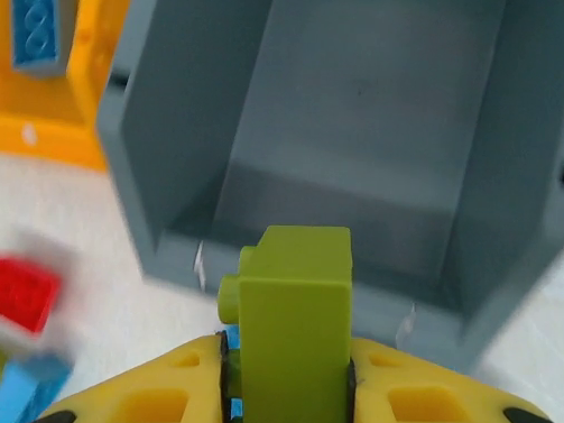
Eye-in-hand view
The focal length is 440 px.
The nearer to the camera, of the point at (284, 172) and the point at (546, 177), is the point at (546, 177).
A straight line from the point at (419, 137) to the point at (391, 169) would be 2.3 centimeters long.
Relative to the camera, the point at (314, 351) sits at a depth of 7.6 centimeters.
